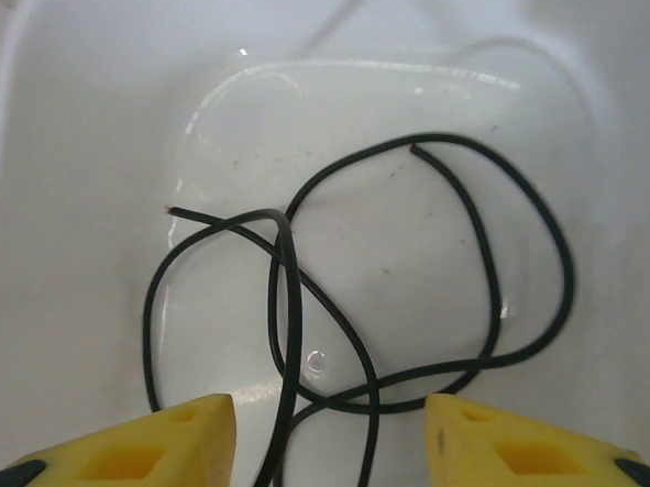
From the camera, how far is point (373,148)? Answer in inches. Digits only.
5.8
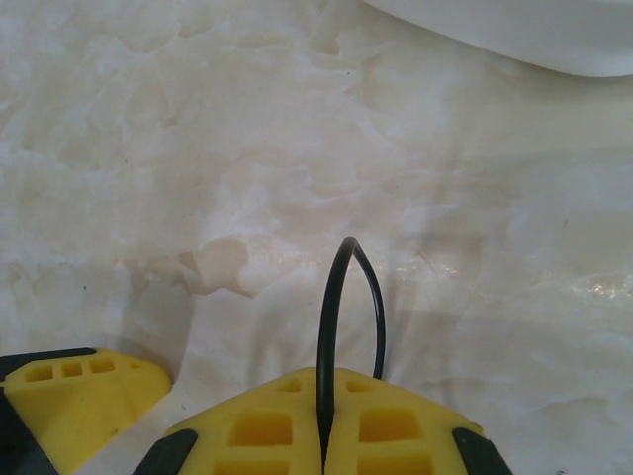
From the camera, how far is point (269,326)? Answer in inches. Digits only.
6.7
